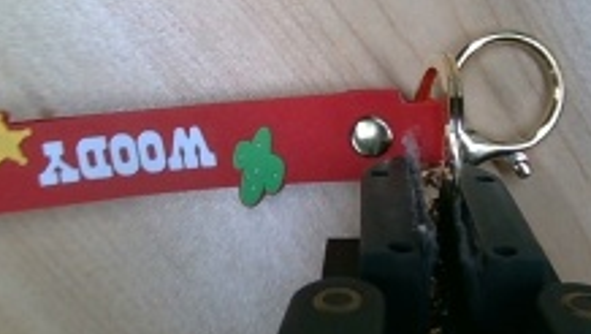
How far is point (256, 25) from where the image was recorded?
115 mm

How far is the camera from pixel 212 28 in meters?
0.117

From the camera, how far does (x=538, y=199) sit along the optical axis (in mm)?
113

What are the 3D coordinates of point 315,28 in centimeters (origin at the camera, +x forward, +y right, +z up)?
(11.4, 0.4, 2.6)

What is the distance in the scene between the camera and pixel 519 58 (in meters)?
0.109

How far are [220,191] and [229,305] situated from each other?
0.025 metres

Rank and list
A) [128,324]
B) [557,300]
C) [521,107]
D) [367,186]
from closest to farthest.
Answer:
1. [557,300]
2. [367,186]
3. [521,107]
4. [128,324]

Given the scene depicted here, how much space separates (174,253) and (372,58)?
0.057 m

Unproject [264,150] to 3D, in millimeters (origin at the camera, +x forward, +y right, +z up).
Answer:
(113, -5, 3)

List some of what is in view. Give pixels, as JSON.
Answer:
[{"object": "gold clasp ring", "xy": [502, 96]}]

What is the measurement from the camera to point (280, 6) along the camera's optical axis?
0.114m

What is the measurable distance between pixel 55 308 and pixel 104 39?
0.058 m

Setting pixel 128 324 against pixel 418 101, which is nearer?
pixel 418 101

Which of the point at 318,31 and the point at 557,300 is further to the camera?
the point at 318,31

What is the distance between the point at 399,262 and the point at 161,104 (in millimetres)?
64

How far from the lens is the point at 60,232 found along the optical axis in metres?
0.130

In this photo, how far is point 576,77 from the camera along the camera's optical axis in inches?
4.25

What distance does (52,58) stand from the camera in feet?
0.403
